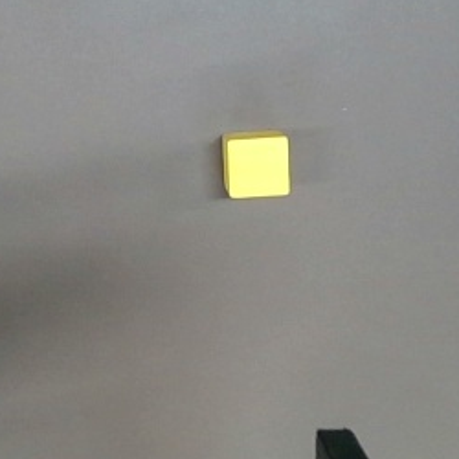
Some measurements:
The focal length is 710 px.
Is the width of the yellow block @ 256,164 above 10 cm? No.
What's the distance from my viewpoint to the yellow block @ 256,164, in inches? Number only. 23.1
